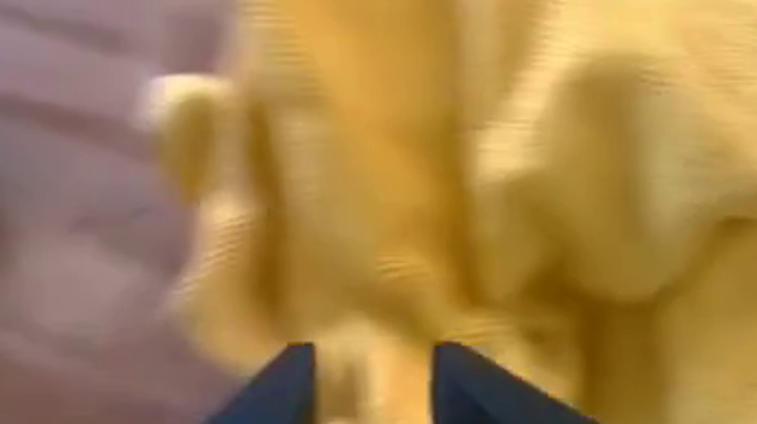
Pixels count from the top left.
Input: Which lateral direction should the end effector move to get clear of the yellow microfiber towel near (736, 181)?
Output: Left.
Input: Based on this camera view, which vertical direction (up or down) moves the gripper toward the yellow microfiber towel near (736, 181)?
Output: Up.
